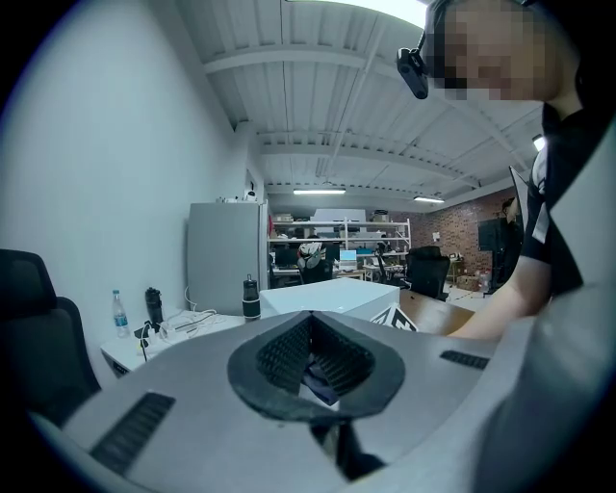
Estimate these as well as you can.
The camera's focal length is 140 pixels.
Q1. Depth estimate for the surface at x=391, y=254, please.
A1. 370.7 cm

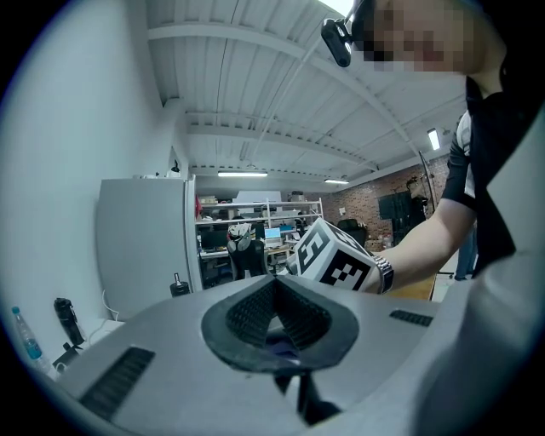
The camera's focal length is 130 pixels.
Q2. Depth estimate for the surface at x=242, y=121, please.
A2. 183.4 cm

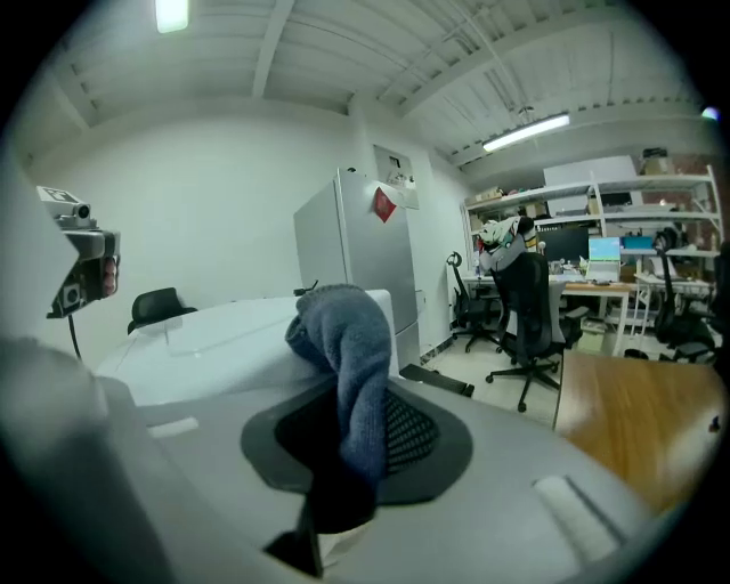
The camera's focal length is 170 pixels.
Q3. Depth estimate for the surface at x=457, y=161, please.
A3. 238.7 cm

